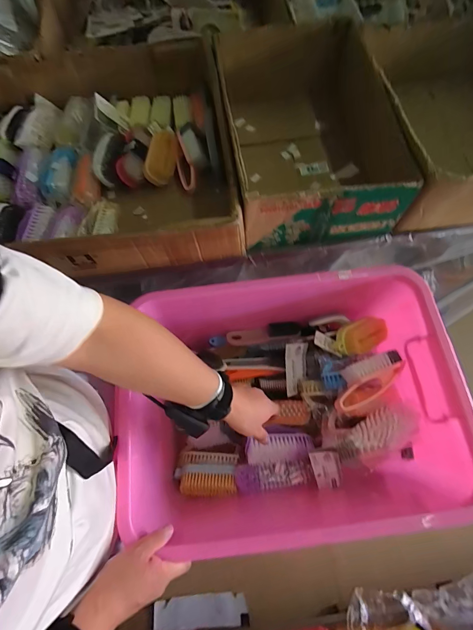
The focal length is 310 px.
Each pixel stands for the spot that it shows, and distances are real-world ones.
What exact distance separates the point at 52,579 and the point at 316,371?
50.4 centimetres

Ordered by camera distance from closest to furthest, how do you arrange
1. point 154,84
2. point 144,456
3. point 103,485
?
point 103,485
point 144,456
point 154,84

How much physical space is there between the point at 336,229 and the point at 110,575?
0.634m

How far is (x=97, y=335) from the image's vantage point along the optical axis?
1.017 ft

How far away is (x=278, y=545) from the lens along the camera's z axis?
416 mm

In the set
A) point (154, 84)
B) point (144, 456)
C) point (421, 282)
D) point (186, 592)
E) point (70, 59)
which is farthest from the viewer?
point (186, 592)

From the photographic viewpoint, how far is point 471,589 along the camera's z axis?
0.835 meters

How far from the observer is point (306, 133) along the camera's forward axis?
0.738 metres

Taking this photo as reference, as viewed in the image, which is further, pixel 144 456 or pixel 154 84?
pixel 154 84

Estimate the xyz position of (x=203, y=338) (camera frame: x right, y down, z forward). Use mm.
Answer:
(-76, 54, 718)

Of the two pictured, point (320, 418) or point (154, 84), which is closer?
point (320, 418)

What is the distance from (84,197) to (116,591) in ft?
2.148

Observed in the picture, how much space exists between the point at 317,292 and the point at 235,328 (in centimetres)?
20.4

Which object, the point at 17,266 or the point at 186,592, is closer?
the point at 17,266

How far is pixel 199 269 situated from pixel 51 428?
15.82 inches

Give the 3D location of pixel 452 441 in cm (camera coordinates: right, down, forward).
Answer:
(35.3, 20.6, 50.5)

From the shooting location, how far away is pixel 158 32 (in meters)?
0.716

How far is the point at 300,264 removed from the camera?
2.106 ft

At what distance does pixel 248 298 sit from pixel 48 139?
596 millimetres

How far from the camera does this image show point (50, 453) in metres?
0.269

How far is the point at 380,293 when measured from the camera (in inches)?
24.01

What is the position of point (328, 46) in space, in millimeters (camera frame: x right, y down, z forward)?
(205, -597, 687)

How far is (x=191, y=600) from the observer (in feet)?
3.367
